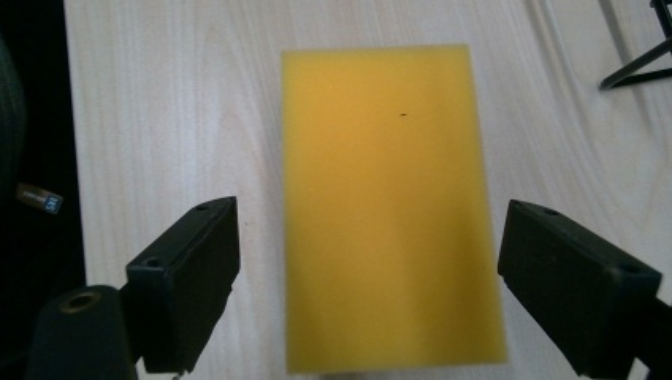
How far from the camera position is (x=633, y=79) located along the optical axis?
0.156m

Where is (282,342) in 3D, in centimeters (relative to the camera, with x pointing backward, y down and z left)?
(-14.0, 6.3, 2.1)

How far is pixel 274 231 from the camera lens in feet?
0.484

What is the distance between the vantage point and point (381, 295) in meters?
0.111

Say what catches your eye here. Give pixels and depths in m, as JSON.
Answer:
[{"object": "sponge", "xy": [389, 208], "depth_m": 0.116}]

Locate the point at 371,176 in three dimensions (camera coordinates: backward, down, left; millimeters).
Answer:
(-118, -4, -12)

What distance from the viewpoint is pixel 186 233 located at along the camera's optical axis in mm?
75

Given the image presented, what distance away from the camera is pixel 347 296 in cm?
11.2

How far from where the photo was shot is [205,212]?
0.084m

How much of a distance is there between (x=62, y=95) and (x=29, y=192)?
75 millimetres

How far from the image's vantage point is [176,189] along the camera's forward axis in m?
0.150

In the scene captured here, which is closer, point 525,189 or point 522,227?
point 522,227

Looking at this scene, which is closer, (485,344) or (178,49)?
(485,344)

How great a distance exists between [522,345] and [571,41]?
0.140 m

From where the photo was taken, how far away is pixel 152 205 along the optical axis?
149mm

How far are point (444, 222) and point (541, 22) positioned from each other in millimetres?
119

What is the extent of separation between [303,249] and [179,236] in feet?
0.157

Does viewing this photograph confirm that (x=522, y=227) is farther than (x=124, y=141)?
No
